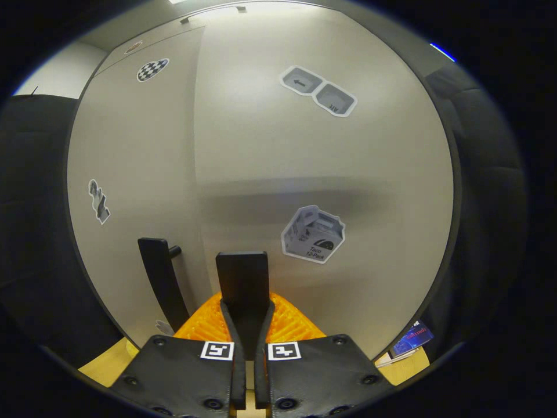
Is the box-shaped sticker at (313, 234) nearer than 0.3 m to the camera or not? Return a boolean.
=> true
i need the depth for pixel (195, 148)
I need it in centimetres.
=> 12.0 cm
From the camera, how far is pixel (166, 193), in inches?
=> 5.4 in
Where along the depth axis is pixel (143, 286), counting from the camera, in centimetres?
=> 15.5 cm
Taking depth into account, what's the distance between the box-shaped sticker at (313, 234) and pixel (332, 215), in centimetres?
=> 2.1 cm
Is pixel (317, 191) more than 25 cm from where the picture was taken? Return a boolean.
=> false
